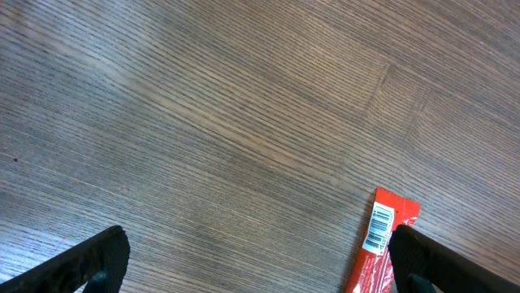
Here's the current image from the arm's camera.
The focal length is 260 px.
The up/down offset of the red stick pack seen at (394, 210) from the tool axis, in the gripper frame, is 0.046 m down.
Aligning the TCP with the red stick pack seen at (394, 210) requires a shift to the right.
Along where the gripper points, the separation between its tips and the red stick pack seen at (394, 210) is 0.072 m.
